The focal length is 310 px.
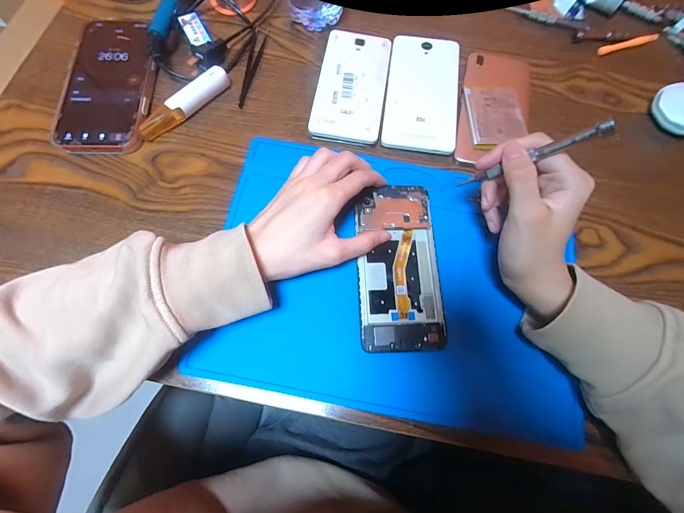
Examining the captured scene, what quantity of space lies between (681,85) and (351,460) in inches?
23.30

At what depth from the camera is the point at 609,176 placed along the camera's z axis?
1.054ft

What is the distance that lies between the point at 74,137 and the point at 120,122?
4.4 centimetres

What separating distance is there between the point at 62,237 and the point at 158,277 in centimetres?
15.2

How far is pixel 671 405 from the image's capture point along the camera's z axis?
0.20 metres

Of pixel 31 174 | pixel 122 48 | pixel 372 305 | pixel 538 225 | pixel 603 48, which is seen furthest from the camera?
pixel 603 48

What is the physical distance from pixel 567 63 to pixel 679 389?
360mm

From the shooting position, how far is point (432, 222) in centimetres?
28.8

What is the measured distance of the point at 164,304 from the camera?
0.663ft

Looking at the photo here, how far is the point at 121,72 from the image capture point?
1.062 feet

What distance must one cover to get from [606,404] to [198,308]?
29.2cm

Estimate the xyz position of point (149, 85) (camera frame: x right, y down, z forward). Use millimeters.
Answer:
(-204, -181, 326)

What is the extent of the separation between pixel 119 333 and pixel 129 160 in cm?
18.0

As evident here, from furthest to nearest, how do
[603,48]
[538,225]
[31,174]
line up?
[603,48] → [31,174] → [538,225]

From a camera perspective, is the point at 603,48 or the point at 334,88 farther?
the point at 603,48

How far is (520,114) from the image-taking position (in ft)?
1.07

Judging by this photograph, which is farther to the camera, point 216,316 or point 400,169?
point 400,169

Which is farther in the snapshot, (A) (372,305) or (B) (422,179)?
(B) (422,179)

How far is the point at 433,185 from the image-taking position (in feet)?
1.00

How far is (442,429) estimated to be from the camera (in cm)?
24.1

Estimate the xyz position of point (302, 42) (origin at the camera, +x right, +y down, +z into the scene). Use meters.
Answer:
(-0.047, -0.252, 0.362)

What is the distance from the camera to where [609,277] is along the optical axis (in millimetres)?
284

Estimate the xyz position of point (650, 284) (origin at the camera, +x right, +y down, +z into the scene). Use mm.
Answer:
(293, 26, 292)
